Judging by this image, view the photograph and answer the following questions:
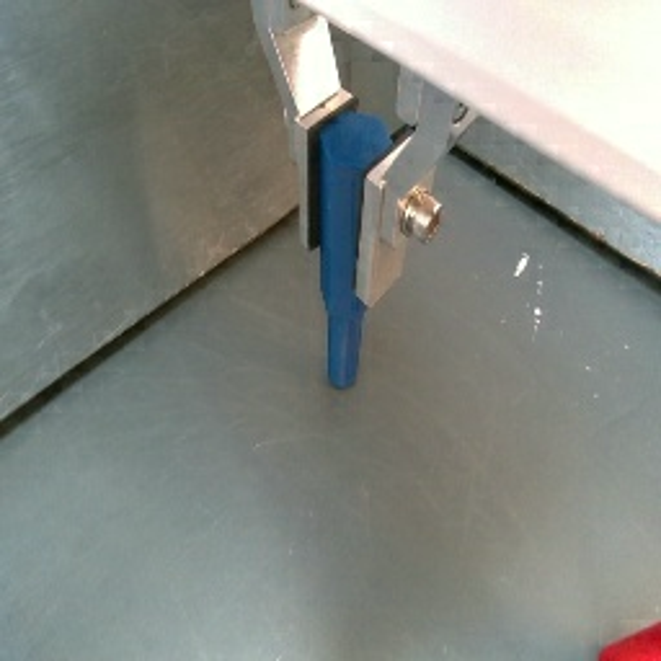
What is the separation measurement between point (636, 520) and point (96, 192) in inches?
10.66

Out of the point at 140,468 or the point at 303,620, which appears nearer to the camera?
the point at 303,620

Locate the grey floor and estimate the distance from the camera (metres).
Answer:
(233, 517), 0.171 metres

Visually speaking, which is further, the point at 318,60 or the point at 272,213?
the point at 272,213

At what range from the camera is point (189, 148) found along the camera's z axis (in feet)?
0.739

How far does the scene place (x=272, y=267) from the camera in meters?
0.243

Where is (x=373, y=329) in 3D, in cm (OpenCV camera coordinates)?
(2.7, -0.2, 21.8)

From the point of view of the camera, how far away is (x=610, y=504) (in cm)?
16.9

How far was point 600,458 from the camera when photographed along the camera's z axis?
0.179 metres

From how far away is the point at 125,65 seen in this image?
0.208 meters

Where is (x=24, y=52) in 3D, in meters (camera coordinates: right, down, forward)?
(-0.139, -0.098, 0.187)

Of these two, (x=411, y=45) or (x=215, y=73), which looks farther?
(x=215, y=73)

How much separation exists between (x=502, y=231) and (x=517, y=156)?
0.149 feet

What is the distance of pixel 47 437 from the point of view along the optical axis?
0.191 m

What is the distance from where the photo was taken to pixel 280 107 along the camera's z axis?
0.251 metres

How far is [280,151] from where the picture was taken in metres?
0.252

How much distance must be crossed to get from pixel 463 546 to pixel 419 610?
2.7 cm

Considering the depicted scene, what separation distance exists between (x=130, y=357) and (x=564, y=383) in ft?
0.727
